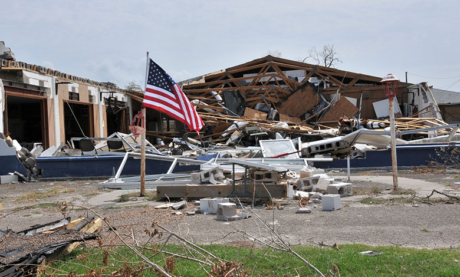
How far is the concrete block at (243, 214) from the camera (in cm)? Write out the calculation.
Edge pixels: (237, 214), (251, 214)
Physical size: about 27.2 cm
Size in the image = 251 - 237 = 14 px
Focal length: about 420 px
Distance = focal length * physical size / size in the image = 420 * 27.2 / 14 = 816.0 cm
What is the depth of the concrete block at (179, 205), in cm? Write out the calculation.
Edge pixels: (172, 208), (186, 203)
Physical size: about 33.2 cm
Size in the image = sqrt((186 - 172)^2 + (208 - 203)^2) = 15 px
Distance = focal length * physical size / size in the image = 420 * 33.2 / 15 = 929.6 cm
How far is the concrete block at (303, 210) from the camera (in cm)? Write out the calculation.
Edge pixels: (295, 211), (311, 211)
Physical size: about 30.3 cm
Size in the image = 311 - 295 = 16 px
Distance = focal length * physical size / size in the image = 420 * 30.3 / 16 = 795.4 cm
